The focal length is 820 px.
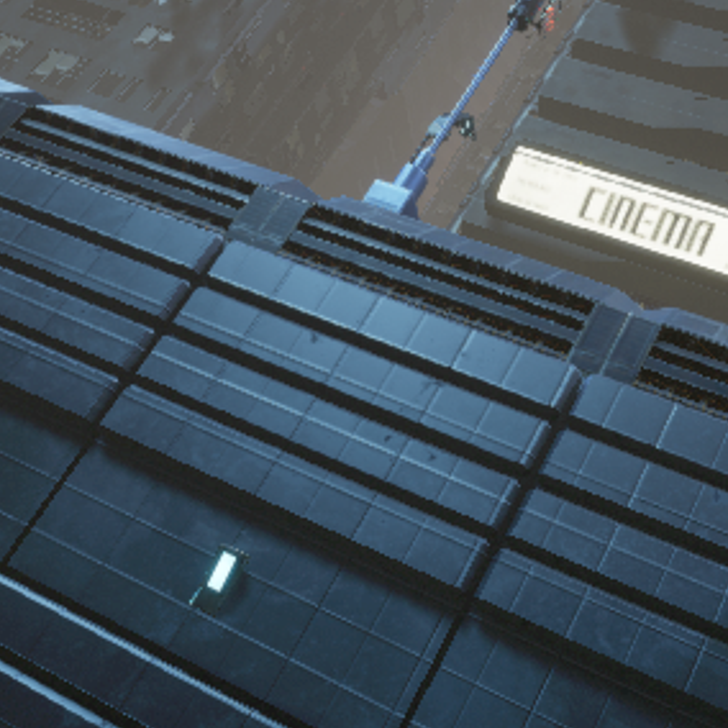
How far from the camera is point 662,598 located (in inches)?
361

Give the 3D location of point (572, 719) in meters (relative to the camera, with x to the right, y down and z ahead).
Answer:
(2.44, 4.14, 8.79)

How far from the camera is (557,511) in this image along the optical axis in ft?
33.0

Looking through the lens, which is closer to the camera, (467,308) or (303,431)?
(303,431)

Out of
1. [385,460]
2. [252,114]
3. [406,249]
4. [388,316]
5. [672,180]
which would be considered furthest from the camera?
[252,114]

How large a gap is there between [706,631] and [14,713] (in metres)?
8.57

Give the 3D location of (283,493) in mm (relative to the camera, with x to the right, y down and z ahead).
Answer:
(-1048, 1773, 11015)

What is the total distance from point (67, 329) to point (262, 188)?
3.91 m

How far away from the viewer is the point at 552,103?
31.0 meters

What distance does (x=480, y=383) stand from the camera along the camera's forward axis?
37.4 feet

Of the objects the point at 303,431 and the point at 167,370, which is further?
the point at 167,370

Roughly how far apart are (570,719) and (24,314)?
1007 centimetres

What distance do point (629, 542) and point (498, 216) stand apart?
19.9m

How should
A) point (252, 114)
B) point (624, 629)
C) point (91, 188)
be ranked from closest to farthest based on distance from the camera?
point (624, 629) → point (91, 188) → point (252, 114)

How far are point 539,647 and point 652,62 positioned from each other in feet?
88.8

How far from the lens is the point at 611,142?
95.9 feet

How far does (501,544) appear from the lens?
10.4 metres

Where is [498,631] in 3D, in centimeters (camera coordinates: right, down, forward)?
(165, 329, 957)

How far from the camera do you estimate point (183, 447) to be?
1173cm

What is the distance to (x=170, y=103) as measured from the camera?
38582 mm

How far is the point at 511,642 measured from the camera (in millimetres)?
9461

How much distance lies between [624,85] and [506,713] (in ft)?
87.0

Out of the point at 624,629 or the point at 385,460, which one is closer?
the point at 624,629
